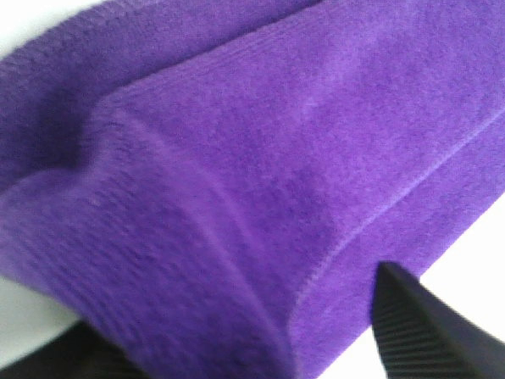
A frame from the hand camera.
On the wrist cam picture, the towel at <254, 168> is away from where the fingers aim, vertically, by 34 mm up.
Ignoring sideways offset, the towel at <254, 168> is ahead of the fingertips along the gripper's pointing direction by 12 mm.
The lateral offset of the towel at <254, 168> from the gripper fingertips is 4 mm left.
